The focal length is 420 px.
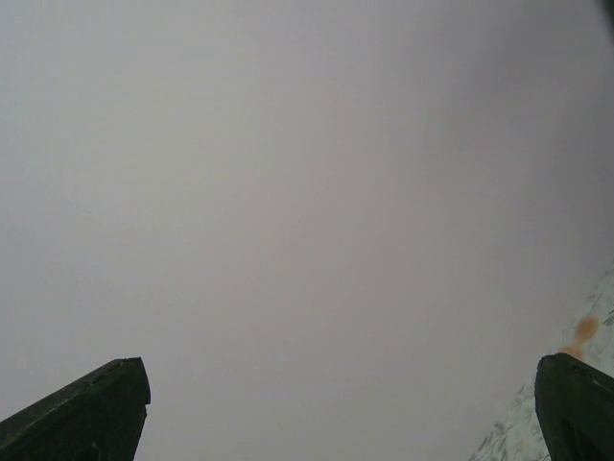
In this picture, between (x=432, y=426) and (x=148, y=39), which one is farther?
(x=432, y=426)

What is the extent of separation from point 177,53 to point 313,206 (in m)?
0.205

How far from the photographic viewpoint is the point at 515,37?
406 mm

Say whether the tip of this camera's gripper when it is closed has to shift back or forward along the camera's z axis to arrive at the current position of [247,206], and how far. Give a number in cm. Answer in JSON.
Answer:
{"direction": "forward", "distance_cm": 34.1}

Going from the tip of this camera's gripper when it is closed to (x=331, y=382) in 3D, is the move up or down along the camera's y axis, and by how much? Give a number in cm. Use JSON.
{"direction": "down", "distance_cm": 13.3}

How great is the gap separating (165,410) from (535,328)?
1.367ft

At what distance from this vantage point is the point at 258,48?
418mm

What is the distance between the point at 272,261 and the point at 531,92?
32.0cm

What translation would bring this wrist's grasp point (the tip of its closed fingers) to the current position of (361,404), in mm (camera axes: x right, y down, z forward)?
(53, 159, 362)

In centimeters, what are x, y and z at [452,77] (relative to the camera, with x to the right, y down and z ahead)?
(14.8, -15.6, 41.3)

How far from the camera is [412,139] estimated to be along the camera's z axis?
1.384ft

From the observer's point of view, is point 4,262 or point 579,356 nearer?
point 579,356

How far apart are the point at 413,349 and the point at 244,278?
0.199 meters

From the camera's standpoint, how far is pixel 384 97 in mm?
418

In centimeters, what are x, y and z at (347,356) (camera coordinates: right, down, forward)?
(4.5, 13.7, 45.1)

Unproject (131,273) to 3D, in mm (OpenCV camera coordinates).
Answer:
(-184, 45, 449)

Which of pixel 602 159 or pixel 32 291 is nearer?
pixel 602 159

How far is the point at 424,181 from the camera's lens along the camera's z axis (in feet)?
1.399

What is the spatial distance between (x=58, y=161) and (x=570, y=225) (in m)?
0.542

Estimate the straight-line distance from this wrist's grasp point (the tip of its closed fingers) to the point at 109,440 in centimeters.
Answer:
4.8

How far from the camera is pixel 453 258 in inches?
17.12

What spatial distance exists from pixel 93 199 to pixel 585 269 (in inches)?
20.83

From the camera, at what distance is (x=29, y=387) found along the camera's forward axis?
466 millimetres

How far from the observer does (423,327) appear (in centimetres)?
44.5

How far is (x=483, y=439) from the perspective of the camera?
456mm
